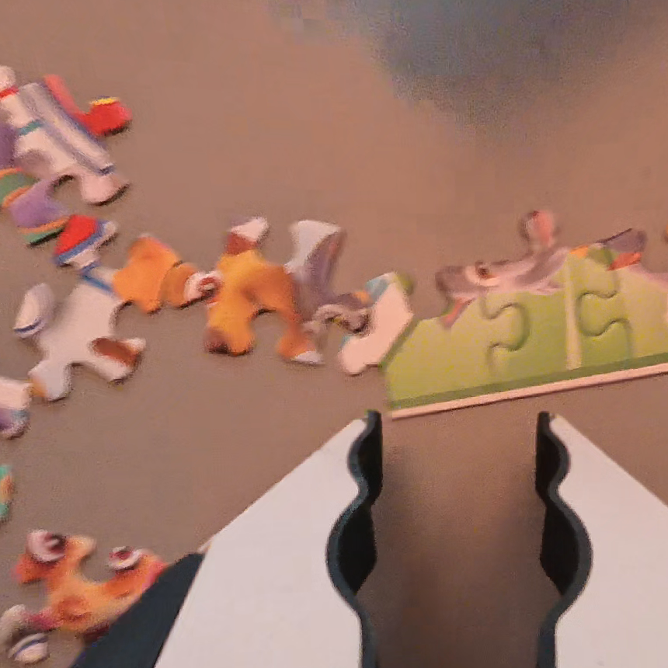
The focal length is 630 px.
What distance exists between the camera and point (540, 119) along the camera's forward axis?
0.613 feet

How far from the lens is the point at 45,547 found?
0.180 m

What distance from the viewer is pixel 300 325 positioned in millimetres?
184

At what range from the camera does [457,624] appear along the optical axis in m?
0.149

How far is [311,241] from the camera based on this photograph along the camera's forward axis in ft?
0.626

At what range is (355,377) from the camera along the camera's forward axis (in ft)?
0.578
